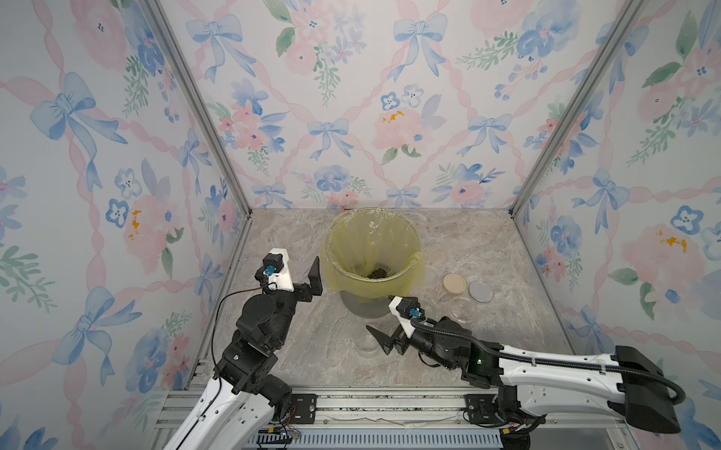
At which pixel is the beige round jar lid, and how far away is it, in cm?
(453, 283), 99.2 cm
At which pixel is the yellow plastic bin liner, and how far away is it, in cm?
(383, 246), 89.6 cm
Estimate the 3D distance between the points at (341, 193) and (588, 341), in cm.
100.3
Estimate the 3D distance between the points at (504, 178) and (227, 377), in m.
1.155
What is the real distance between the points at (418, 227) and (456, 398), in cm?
63.6
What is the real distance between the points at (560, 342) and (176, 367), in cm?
116.8
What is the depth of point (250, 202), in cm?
124.1
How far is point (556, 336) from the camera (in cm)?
89.6
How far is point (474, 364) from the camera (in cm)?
56.2
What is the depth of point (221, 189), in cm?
108.1
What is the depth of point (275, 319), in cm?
48.9
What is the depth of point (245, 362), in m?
0.495
